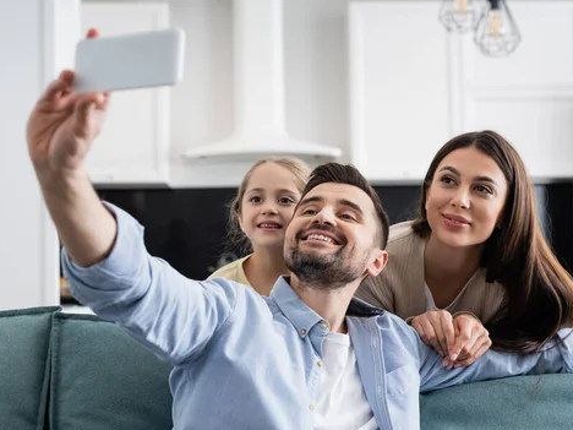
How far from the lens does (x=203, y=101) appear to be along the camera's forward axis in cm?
519

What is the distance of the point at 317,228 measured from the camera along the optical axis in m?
1.67

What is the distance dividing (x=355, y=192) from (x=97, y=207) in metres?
0.76

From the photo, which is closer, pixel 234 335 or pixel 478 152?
pixel 234 335

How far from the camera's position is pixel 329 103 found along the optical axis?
205 inches

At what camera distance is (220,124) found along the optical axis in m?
5.19

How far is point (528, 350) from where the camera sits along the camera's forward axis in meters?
1.86

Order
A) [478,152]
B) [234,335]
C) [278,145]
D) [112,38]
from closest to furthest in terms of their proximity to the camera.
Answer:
[112,38] → [234,335] → [478,152] → [278,145]

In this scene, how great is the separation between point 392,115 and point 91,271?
400 cm

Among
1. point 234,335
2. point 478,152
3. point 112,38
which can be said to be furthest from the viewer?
point 478,152

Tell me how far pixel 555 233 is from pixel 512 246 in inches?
134

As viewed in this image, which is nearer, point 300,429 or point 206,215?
point 300,429

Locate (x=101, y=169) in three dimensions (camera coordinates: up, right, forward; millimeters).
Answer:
(254, -1040, 4896)

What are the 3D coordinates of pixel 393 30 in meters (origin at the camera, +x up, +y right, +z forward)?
(1.06, 0.62, 4.98)

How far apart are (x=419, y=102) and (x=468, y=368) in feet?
10.9

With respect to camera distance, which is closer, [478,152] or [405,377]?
[405,377]

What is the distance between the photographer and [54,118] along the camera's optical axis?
1048 millimetres

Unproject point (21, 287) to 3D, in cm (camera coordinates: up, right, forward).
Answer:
(-28, -103, 342)

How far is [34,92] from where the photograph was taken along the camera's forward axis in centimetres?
342

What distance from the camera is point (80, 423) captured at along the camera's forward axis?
173 cm

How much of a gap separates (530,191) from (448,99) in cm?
295

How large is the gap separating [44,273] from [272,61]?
2.10m

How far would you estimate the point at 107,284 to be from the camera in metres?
1.14
